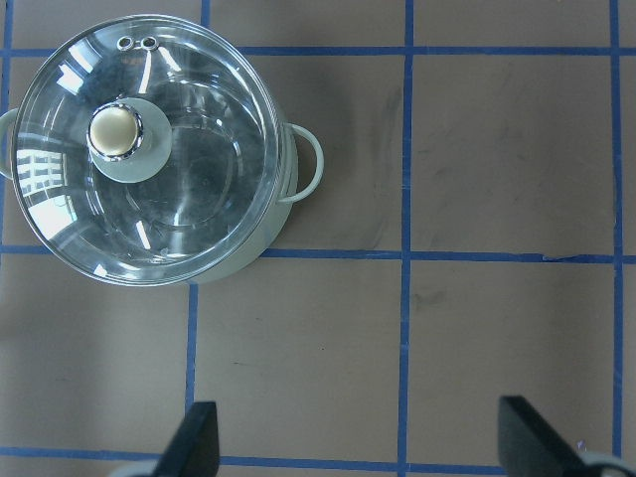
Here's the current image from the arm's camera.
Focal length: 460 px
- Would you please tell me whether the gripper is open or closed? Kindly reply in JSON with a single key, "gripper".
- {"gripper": "open"}
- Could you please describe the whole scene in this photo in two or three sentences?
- A light-coloured pot with a clear lid, a round cream knob and looped side handles sits towards the upper left. The rest of the view is mostly an empty greyish-brown surface marked with a grid of blue lines. Two dark gripper fingers reach in from the bottom edge, spaced well apart.
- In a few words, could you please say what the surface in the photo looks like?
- Greyish-brown with a blue line grid
- In this picture, how far from the camera is the point at (565, 187)? Use mm.
- Around 519 millimeters.
- please estimate depth for the lid near (117, 132)
Use mm.
- Around 346 millimeters.
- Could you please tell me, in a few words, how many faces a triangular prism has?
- Five faces
